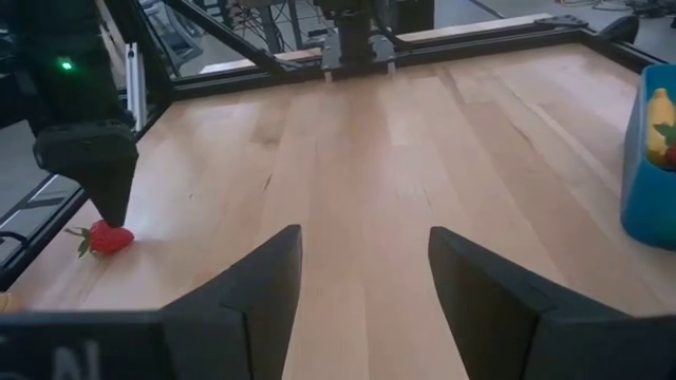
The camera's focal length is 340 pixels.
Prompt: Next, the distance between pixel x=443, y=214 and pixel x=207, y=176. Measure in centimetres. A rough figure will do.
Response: Around 28 centimetres.

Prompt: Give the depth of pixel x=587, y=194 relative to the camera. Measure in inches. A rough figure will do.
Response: Around 12 inches.

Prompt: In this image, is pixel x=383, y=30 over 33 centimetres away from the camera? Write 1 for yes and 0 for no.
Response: 1

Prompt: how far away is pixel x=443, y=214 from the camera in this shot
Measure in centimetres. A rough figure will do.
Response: Around 31 centimetres.

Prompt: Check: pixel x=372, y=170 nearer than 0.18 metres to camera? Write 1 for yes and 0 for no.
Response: 0

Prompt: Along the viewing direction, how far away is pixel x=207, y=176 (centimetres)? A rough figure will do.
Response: Around 42 centimetres.

